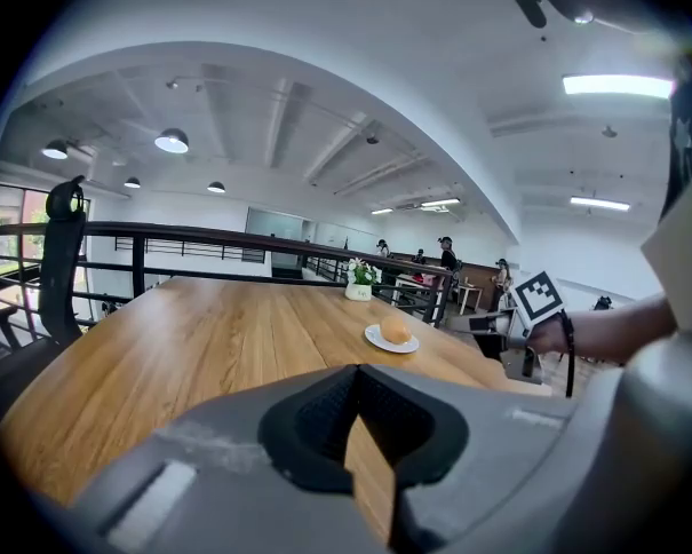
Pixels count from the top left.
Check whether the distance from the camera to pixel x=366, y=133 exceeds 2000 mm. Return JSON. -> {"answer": true}
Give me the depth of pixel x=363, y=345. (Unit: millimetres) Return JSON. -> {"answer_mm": 416}
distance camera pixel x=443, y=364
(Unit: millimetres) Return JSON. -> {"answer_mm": 361}
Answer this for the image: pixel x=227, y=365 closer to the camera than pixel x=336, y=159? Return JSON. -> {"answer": true}
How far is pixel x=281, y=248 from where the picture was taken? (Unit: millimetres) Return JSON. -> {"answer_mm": 900}
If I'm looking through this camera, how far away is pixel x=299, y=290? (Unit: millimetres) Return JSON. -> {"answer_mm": 806}
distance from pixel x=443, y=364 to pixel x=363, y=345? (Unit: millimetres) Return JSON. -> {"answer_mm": 205}
